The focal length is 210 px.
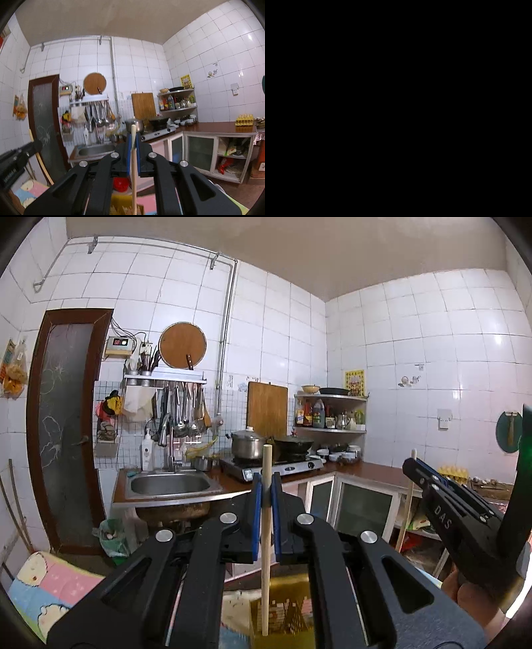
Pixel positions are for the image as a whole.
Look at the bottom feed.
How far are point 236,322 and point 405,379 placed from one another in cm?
163.5

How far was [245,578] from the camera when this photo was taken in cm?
111.5

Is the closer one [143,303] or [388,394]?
[143,303]

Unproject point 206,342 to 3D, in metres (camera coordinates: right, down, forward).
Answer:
(-0.464, -0.666, 1.449)

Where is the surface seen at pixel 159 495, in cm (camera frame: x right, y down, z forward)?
(-50.5, 31.7, 84.6)

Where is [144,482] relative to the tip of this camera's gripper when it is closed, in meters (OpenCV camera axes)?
(-0.699, 0.276, 0.877)

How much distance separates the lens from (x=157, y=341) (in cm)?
124.6

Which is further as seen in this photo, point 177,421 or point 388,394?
point 388,394

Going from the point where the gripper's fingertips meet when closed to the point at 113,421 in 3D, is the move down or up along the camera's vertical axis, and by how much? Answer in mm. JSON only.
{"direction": "up", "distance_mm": 81}

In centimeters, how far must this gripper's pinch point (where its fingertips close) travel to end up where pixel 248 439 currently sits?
118.5

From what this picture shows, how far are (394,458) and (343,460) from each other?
51.1cm

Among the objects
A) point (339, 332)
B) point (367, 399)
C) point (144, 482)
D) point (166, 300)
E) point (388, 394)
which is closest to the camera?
point (144, 482)

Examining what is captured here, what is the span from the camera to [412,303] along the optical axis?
137.1 cm

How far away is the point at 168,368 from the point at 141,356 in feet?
0.74

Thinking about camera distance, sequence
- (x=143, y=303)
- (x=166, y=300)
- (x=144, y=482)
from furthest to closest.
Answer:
1. (x=166, y=300)
2. (x=143, y=303)
3. (x=144, y=482)

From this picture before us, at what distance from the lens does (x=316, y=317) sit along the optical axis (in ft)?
7.23

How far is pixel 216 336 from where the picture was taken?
4.968 feet

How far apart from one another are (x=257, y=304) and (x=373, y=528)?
2.19 meters

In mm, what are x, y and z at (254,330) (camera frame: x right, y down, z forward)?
(-107, -890, 1720)

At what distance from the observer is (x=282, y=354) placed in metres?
1.93

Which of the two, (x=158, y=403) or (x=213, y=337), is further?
(x=213, y=337)

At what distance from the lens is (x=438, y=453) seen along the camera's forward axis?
1307 millimetres

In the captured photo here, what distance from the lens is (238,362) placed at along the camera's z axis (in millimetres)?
1651

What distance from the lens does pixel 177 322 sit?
129.7cm

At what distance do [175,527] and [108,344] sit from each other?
1.33 metres

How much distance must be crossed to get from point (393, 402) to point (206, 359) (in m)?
1.72

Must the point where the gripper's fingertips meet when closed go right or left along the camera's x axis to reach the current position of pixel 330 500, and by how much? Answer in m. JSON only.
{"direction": "right", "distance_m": 0.532}
